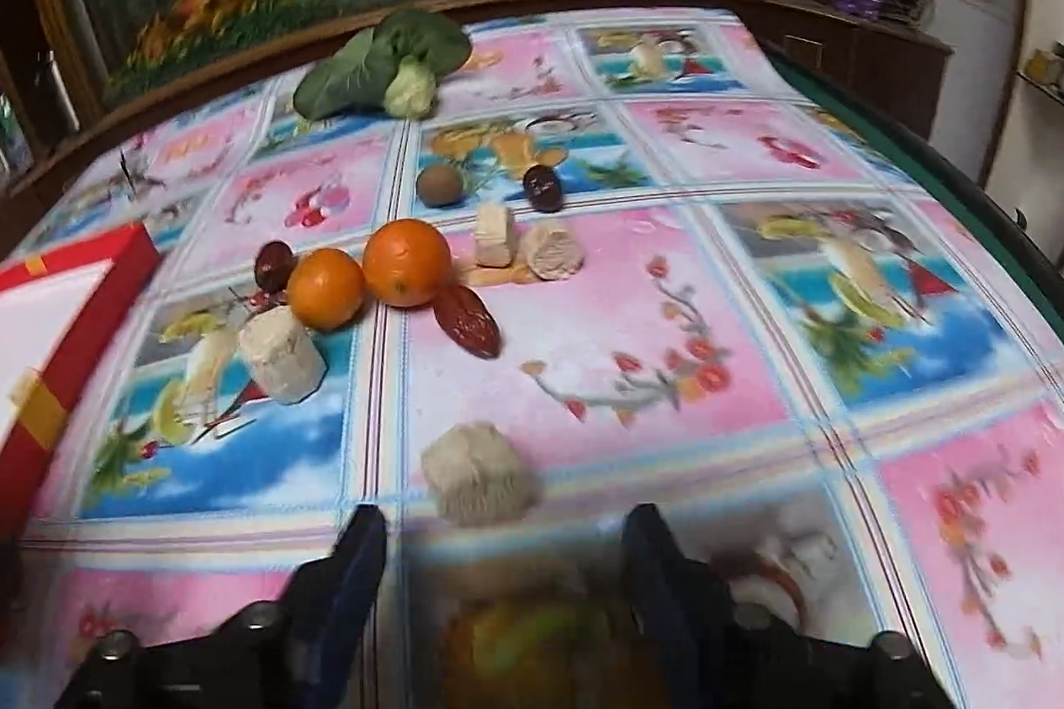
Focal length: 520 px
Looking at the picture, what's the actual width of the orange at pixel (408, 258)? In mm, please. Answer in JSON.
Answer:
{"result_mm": 31}
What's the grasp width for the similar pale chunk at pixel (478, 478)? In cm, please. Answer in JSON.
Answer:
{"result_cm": 2.3}
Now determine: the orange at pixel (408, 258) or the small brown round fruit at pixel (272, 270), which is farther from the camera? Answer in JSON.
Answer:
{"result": "small brown round fruit"}
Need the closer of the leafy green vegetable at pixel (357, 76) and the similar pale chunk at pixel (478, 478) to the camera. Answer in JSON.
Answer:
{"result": "similar pale chunk"}
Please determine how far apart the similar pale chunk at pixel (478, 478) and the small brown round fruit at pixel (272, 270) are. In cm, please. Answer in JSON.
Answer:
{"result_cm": 14.3}
